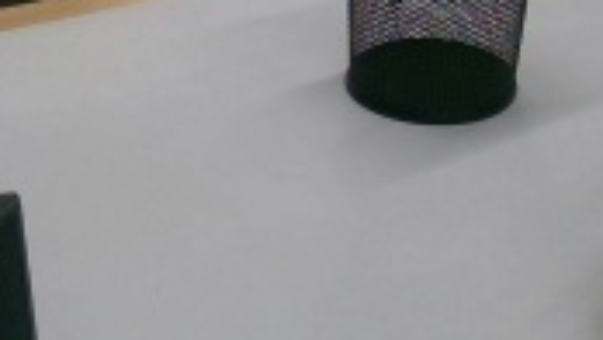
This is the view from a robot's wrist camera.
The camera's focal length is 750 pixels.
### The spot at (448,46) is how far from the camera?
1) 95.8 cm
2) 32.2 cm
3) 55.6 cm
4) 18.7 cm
2)

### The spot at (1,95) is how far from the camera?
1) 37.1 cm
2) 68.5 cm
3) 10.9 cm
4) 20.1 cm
1)

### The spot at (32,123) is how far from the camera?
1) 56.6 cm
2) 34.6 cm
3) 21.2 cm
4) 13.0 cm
2)

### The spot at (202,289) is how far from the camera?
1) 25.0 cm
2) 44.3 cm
1)

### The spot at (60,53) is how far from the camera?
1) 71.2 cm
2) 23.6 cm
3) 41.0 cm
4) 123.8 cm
3)

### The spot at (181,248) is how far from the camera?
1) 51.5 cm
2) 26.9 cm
2)

